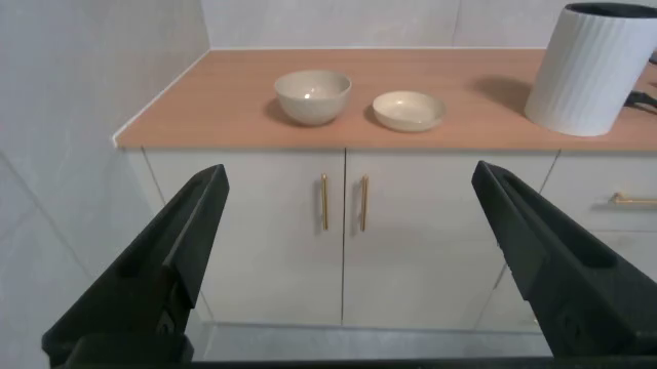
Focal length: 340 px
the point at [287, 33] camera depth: 98 centimetres
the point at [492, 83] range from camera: 77 centimetres
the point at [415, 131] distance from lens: 58 centimetres
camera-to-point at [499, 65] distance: 88 centimetres
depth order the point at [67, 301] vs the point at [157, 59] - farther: the point at [157, 59]
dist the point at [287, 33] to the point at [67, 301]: 84 centimetres
